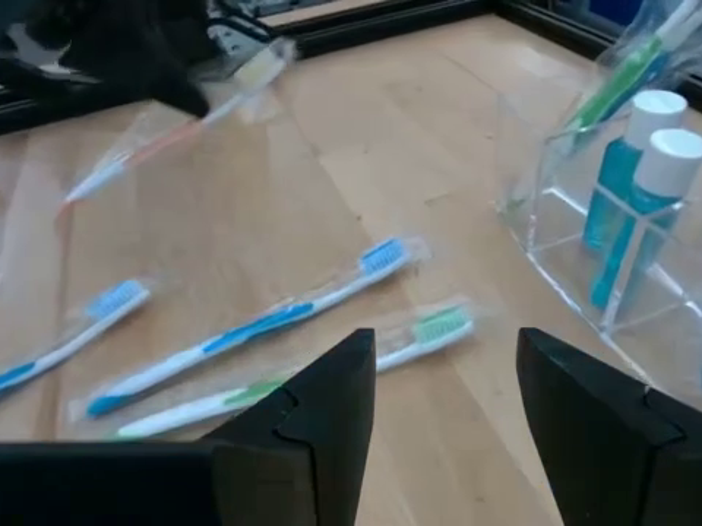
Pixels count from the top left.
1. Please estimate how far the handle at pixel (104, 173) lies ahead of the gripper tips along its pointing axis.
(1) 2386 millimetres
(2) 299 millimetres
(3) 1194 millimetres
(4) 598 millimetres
2
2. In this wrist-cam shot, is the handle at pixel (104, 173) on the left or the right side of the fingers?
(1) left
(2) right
1
